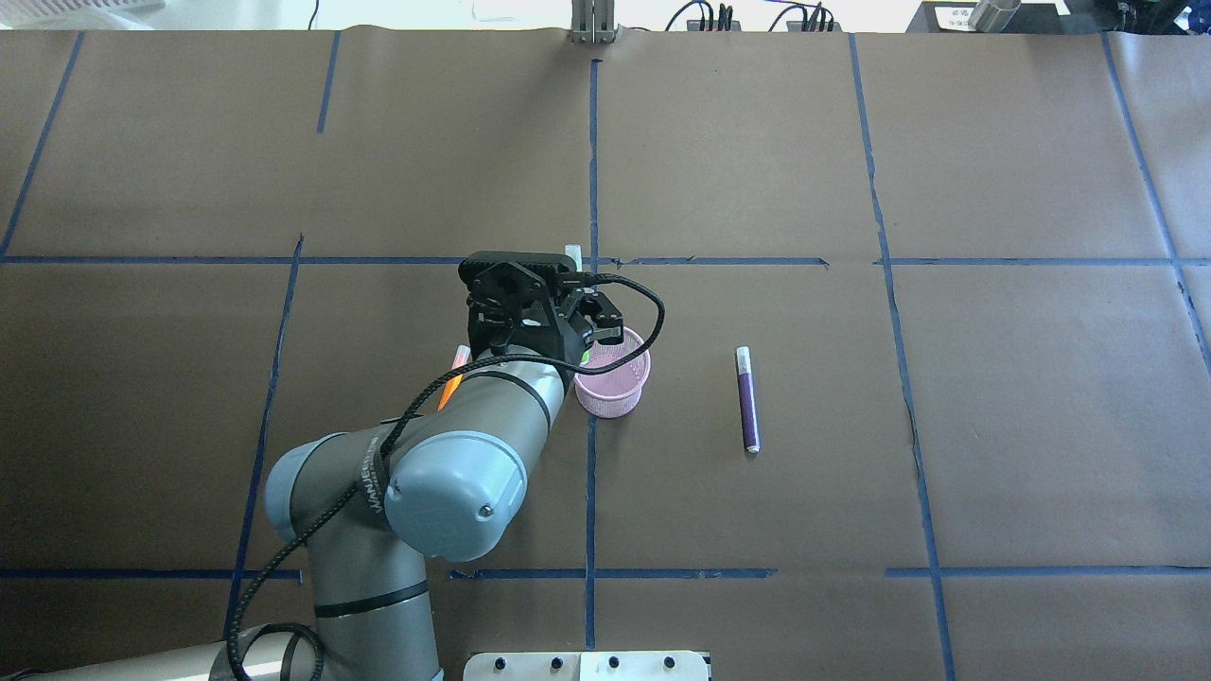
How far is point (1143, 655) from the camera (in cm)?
73.2
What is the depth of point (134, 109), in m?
0.979
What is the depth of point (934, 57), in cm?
102.5
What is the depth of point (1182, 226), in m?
0.928
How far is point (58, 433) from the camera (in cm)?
80.4
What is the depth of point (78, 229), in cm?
90.1
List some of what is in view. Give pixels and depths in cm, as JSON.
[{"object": "aluminium frame post", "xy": [592, 22], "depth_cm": 99.2}, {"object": "white plastic basket", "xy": [20, 14], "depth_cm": 114.2}, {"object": "black box under cup", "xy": [1032, 17], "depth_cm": 110.5}, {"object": "small steel cup", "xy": [989, 16], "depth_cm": 107.5}, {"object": "purple highlighter pen", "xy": [744, 355], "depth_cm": 85.1}]
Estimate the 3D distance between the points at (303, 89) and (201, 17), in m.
0.378
